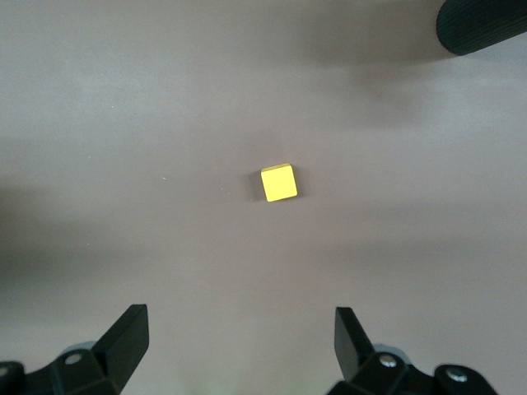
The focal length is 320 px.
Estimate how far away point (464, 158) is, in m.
0.551
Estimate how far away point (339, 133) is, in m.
0.541
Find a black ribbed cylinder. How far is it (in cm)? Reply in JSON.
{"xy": [471, 25], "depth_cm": 42.9}
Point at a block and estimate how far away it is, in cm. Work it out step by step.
Position in the image: (277, 177)
Edge pixels: (275, 165), (283, 198)
Apparent size = √((283 − 275)² + (198 − 165)²) = 34 px
Actual size ≈ 5.4 cm
Distance from the camera = focal length × actual size / apparent size = 320 × 5.4 / 34 = 50.8 cm
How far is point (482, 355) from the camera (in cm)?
63.3
